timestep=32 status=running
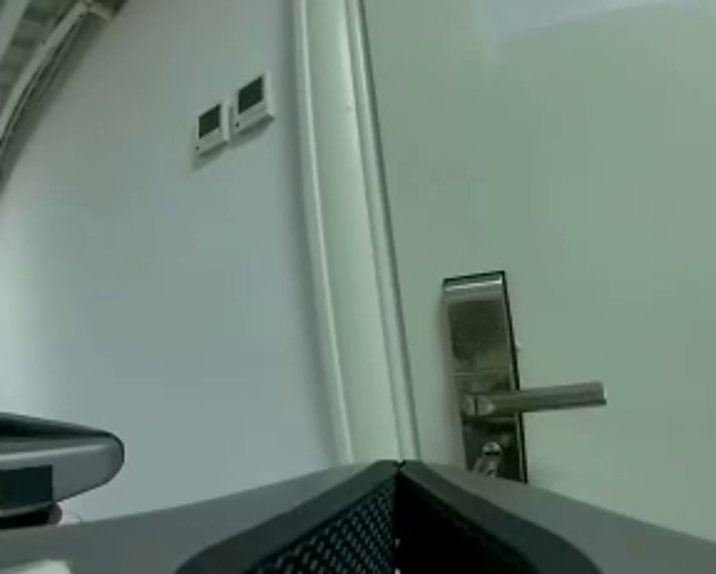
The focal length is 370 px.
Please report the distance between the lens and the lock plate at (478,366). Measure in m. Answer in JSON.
{"answer_m": 0.374}
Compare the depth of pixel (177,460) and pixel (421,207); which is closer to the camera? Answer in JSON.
{"answer": "pixel (421,207)"}
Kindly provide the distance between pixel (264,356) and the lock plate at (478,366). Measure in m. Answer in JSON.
{"answer_m": 0.330}
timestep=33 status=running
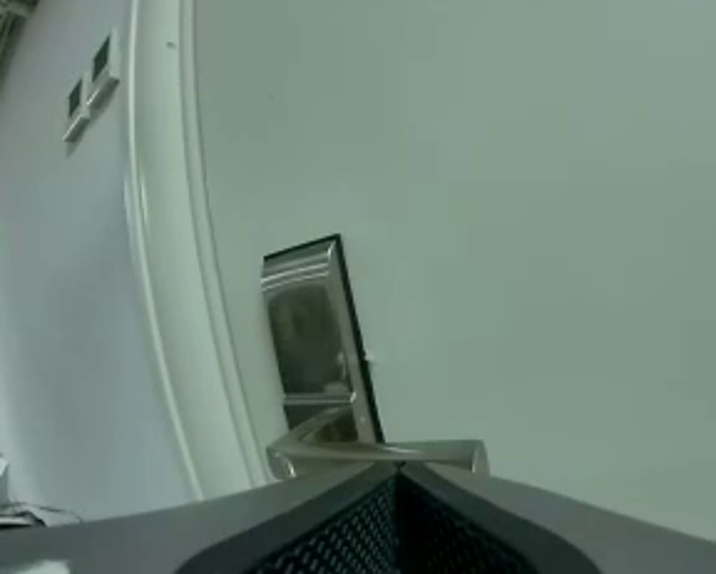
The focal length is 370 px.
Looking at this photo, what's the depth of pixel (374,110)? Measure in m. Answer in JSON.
{"answer_m": 0.213}
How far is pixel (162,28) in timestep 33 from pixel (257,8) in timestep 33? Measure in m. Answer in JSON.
{"answer_m": 0.147}
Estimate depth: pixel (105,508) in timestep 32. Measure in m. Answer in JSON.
{"answer_m": 1.030}
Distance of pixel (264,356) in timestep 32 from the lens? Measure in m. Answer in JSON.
{"answer_m": 0.565}
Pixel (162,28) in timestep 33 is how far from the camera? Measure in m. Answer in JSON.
{"answer_m": 0.332}
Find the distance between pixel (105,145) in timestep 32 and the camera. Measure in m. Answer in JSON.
{"answer_m": 0.940}
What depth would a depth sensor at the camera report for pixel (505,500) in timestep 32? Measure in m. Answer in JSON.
{"answer_m": 0.078}
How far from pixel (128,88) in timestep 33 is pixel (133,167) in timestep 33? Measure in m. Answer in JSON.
{"answer_m": 0.095}
